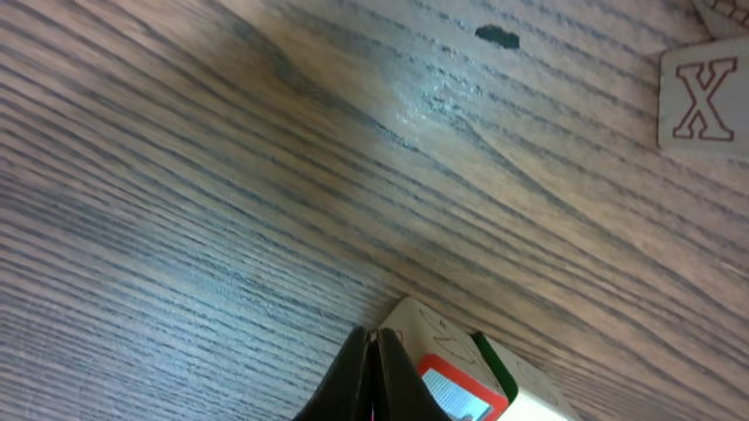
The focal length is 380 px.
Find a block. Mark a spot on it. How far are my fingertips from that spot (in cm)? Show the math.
Where the fingertips would meet: at (370, 348), depth: about 9.5 cm
Block: at (703, 122), depth: about 10.2 cm
Forward = object depth - fingertip depth = 10.2 - 9.5 = 0.7 cm
Right of the fingertips: about 9.0 cm
Down from the fingertips: about -5.8 cm
Total distance = sqrt(forward^2 + right^2 + down^2) = sqrt(0.7^2 + 9.0^2 + (-5.8)^2) = 10.7 cm
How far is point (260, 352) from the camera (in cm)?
12.4
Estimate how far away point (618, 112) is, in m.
0.12
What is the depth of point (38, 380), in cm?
11.9
